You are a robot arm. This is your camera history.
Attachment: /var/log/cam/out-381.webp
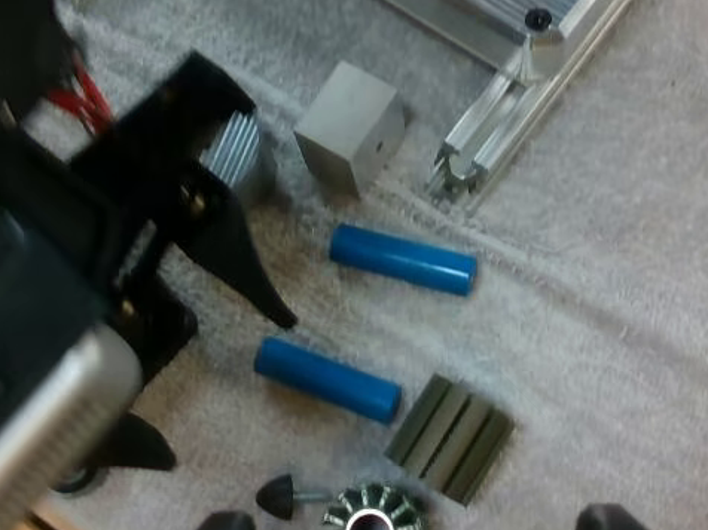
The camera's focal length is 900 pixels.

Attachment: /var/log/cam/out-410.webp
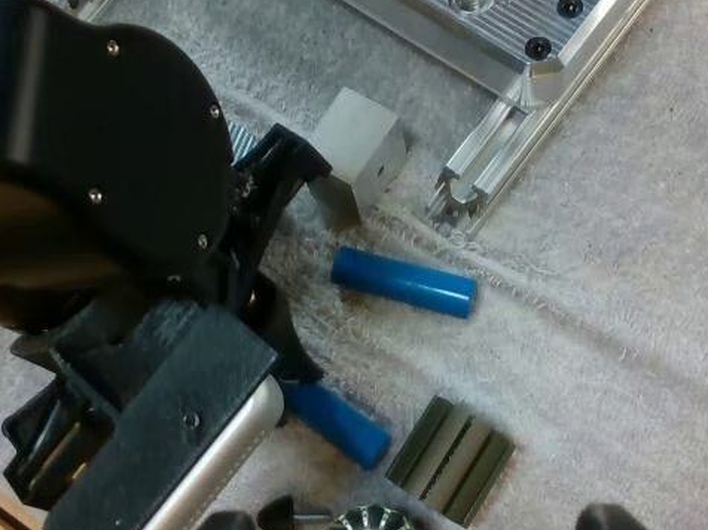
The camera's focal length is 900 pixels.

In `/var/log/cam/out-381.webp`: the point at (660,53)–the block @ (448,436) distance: 20.3 centimeters
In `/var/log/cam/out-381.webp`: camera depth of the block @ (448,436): 35.4 centimeters
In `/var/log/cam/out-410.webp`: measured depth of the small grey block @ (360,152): 39.2 centimeters
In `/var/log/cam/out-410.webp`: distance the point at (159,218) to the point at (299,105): 23.2 centimeters
